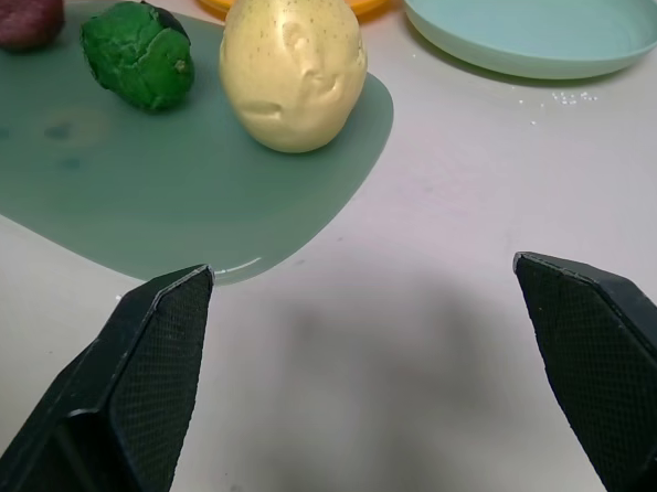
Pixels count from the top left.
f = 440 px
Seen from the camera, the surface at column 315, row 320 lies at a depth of 17.0 cm.
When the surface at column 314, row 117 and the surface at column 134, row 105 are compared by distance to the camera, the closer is the surface at column 314, row 117.
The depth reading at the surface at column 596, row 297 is 7.3 cm.
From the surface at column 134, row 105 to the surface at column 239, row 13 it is 9.3 cm.
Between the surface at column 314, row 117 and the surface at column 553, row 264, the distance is 14.2 cm.
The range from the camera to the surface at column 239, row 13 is 19.0 cm.
